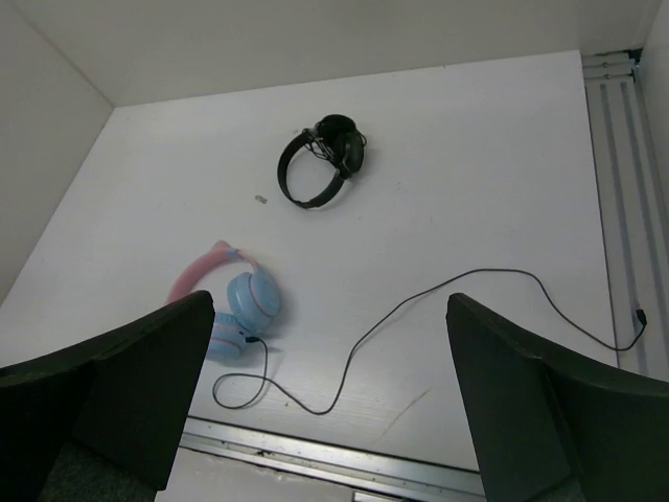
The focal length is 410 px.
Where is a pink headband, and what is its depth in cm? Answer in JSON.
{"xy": [222, 251], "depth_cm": 71.7}
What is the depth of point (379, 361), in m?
0.559
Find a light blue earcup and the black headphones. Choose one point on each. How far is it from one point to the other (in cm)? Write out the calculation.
Light blue earcup: at (254, 300), depth ≈ 58.3 cm
Black headphones: at (336, 140), depth ≈ 70.8 cm
Difference across the image ≈ 28.3 cm
Depth difference = 70.8 - 58.3 = 12.5 cm
Total distance = √(difference across the image² + depth difference²) = √(28.3² + 12.5²) = 30.9 cm
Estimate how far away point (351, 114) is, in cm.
80.6
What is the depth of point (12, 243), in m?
0.858
